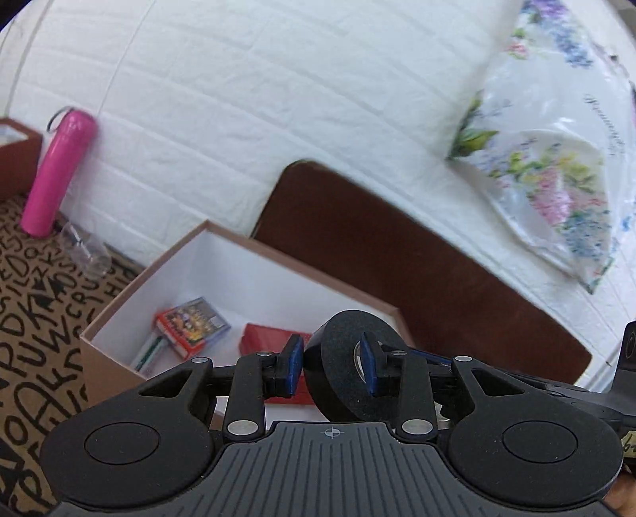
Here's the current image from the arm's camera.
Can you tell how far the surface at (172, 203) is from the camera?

Roughly 37.9 cm.

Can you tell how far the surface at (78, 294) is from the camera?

Roughly 27.3 cm.

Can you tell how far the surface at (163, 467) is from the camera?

Roughly 4.3 cm.

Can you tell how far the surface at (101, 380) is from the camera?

Roughly 14.7 cm.

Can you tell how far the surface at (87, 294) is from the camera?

Roughly 28.4 cm.

